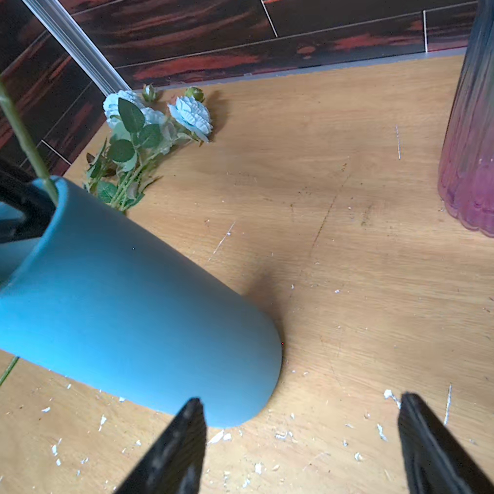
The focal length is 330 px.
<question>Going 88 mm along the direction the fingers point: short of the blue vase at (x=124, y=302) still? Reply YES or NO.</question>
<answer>NO</answer>
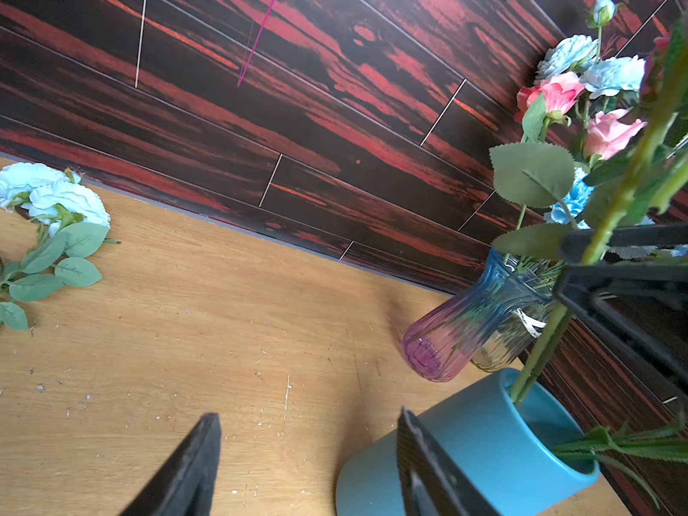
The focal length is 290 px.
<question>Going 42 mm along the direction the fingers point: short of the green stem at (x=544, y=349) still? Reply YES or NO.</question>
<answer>YES</answer>
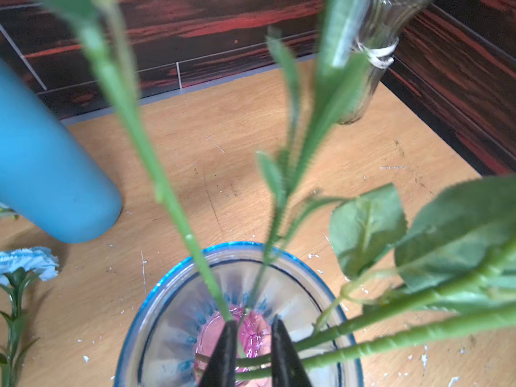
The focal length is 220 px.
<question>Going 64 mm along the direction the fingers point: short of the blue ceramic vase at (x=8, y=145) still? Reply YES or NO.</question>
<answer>YES</answer>
